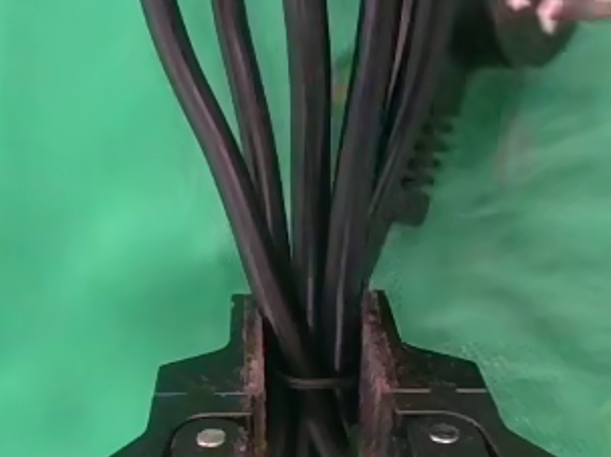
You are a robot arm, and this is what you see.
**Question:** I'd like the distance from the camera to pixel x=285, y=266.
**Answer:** Around 154 millimeters.

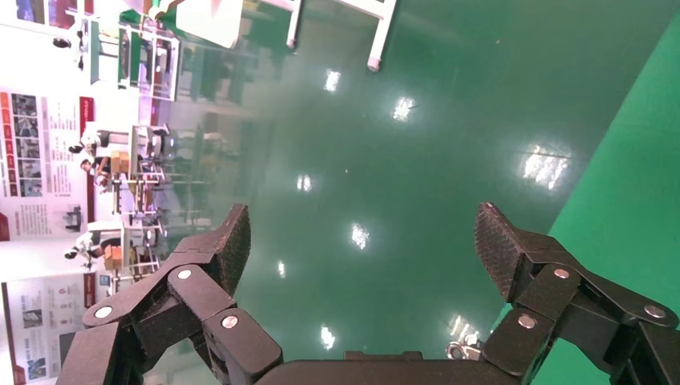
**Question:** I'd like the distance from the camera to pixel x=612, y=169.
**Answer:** Around 294 millimeters.

